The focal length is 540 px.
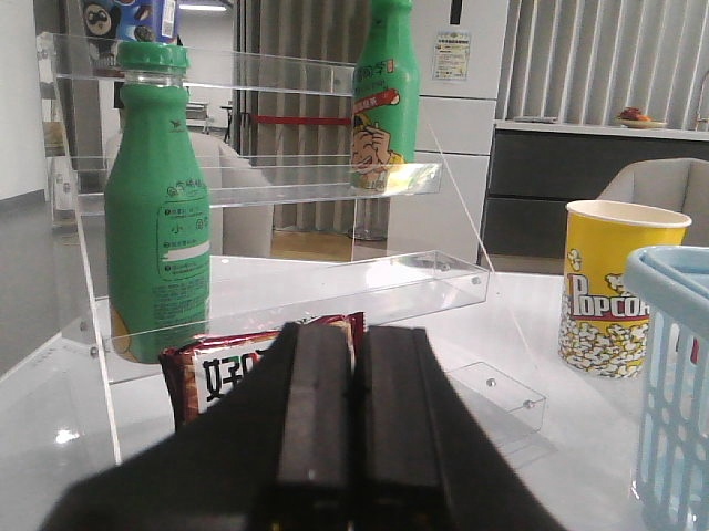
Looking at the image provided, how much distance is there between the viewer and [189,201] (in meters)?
0.348

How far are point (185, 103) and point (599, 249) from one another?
426mm

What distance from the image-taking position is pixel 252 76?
0.512m

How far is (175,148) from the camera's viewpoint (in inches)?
13.49

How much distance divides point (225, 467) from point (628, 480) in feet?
1.509

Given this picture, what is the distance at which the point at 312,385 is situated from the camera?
8.7 cm

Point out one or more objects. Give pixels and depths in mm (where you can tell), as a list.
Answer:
- clear acrylic shelf (276, 176)
- yellow popcorn cup (614, 288)
- red snack packet (216, 372): 331 mm

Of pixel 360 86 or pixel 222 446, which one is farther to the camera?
pixel 360 86

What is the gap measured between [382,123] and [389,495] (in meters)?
0.465

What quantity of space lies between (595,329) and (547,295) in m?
0.264

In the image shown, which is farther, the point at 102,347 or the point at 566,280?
the point at 566,280

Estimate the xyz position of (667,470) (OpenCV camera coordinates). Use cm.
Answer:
(20.1, 14.8, 35.3)

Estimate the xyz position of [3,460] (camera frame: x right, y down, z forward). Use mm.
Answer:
(-265, 166, 411)

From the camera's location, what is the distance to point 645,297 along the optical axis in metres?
0.334

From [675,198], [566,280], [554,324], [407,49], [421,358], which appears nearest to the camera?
[421,358]

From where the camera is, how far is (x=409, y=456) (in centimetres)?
7.2

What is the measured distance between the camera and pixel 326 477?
0.068 metres

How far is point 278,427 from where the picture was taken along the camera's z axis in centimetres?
7.5
